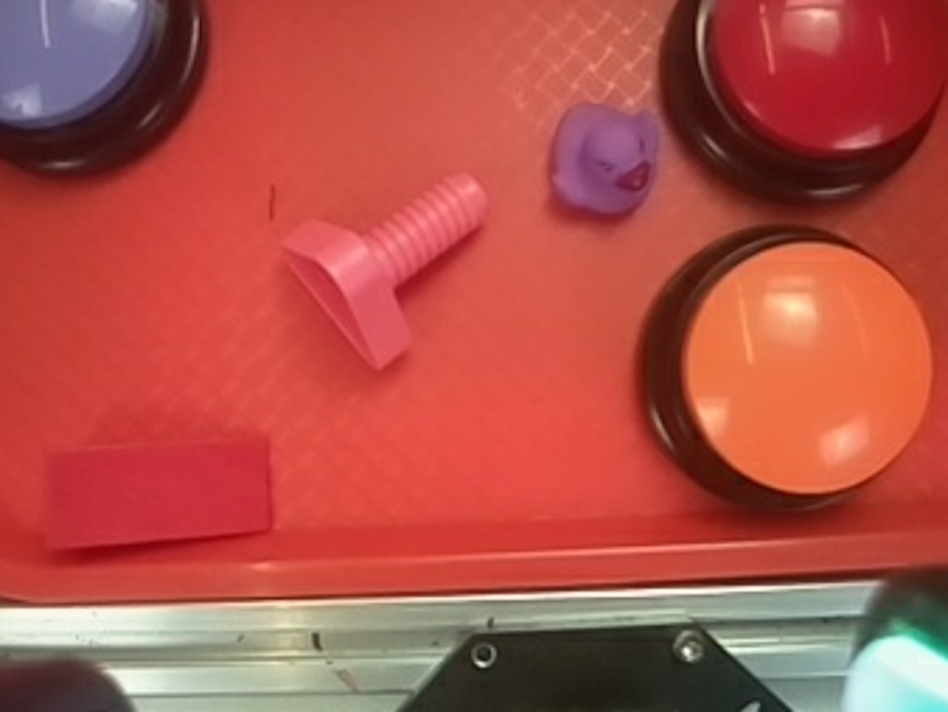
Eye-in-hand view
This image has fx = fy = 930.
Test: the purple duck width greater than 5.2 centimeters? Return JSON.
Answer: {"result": false}
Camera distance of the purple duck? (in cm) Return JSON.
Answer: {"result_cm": 28}
